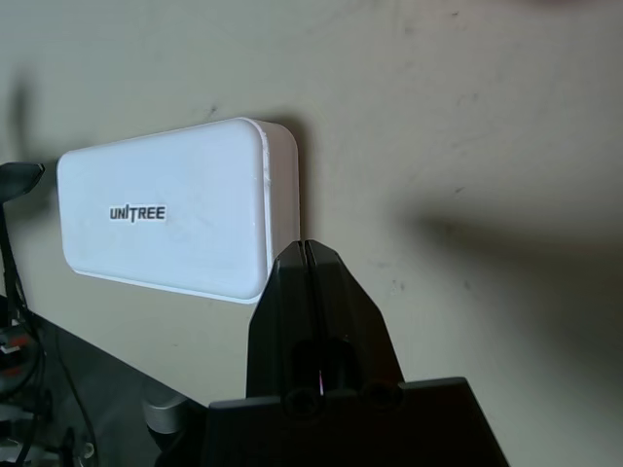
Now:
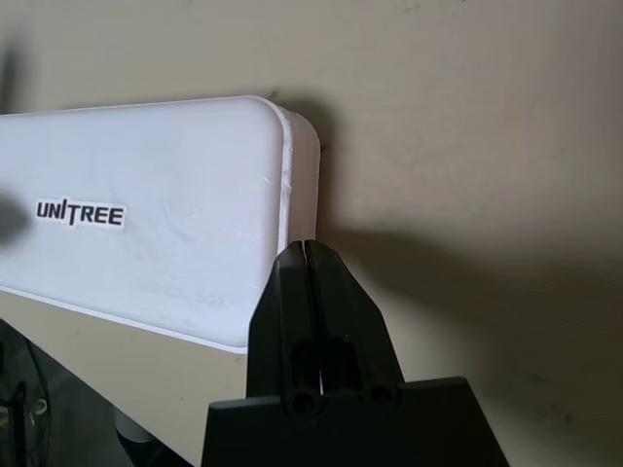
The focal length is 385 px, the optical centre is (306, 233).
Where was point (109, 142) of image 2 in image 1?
[130, 160]
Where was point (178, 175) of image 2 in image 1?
[176, 174]
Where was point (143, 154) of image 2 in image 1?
[153, 164]
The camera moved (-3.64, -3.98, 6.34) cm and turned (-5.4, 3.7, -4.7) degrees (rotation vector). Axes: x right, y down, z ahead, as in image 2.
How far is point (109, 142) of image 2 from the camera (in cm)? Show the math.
Match in image 1: (130, 160)
Lens distortion: small
With the camera's turn undone = (130, 160) rotated by (5.4, -3.7, 4.7) degrees = (103, 102)
Disparity in y = 102 - 142 = -40 px
Pixels from centre = 102 - 233 = -131 px
Depth = (focal length * move down - pixels from centre * move ahead) / disparity = (385 * (-3.98) - (-131) * 6.34) / (-40) = (-1532.3 - (-830.54)) / (-40) = -701.76 / (-40) = 17.5 cm
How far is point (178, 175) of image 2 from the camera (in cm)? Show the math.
Match in image 1: (176, 174)
Lens distortion: small
With the camera's turn undone = (176, 174) rotated by (5.4, -3.7, 4.7) degrees = (152, 122)
Disparity in y = 122 - 175 = -53 px
Pixels from centre = 122 - 233 = -111 px
Depth = (focal length * move down - pixels from centre * move ahead) / disparity = (385 * (-3.98) - (-111) * 6.34) / (-53) = (-1532.3 - (-703.74)) / (-53) = -828.56 / (-53) = 15.6 cm
